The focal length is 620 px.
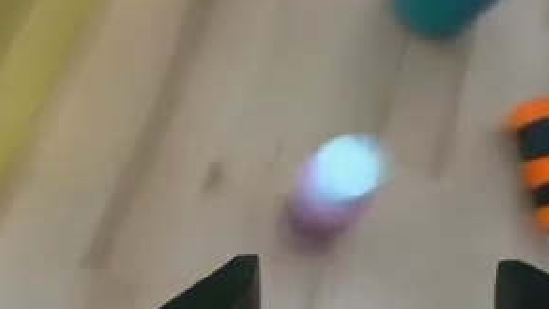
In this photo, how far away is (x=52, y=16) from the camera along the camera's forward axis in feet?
1.18

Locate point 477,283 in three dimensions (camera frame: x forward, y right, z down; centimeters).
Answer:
(33.9, 11.5, 7.3)

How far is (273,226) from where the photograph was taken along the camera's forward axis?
33.5cm

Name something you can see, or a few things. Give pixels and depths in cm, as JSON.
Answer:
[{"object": "purple bottle", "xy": [334, 184], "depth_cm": 24.4}]

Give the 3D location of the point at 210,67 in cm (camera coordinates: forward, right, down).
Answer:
(36.3, -3.6, -5.0)

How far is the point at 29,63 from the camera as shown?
1.145 feet

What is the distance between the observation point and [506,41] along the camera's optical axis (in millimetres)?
399

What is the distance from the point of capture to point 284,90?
1.197 ft

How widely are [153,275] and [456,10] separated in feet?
0.73

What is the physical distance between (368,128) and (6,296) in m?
0.21

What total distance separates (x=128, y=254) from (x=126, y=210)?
0.02m

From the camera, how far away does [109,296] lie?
1.024ft

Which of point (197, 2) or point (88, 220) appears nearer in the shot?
point (88, 220)

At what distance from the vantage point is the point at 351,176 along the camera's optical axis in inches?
9.64

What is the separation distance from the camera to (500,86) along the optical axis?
1.268 feet

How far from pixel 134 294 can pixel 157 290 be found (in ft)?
0.04

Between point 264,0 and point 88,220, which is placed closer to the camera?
point 88,220

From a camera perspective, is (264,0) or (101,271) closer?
(101,271)
